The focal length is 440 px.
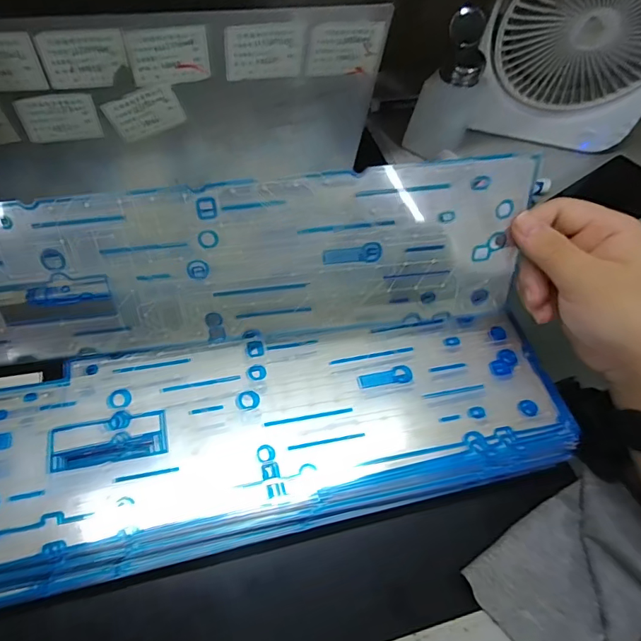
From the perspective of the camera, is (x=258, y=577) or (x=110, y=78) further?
(x=110, y=78)

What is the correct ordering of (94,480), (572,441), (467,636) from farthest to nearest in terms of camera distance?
1. (572,441)
2. (467,636)
3. (94,480)

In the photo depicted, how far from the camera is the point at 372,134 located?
21.65 inches

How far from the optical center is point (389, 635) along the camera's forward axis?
0.906 ft

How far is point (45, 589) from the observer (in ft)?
0.779

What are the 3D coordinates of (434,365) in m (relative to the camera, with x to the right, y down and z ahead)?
(0.082, 0.035, 0.339)

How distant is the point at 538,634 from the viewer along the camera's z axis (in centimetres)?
28.8

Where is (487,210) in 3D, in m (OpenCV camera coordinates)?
(0.104, -0.069, 0.300)

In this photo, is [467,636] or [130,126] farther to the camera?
[130,126]

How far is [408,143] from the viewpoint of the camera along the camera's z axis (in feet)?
1.724

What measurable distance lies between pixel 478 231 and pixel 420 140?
9.91 inches

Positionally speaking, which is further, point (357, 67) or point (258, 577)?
point (357, 67)

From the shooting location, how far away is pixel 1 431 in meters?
0.265

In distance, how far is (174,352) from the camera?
0.314 meters

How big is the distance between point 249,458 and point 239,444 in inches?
0.45

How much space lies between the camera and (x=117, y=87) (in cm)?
34.1

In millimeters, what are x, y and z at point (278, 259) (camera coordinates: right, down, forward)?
(-29, -39, 288)

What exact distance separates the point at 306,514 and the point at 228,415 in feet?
0.270

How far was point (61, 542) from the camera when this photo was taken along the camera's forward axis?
239mm

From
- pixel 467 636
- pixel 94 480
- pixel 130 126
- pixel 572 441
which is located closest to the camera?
pixel 94 480

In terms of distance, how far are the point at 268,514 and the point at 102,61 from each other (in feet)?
1.130

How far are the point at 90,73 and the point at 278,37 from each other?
0.477 feet

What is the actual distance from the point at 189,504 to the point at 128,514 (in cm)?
3.7
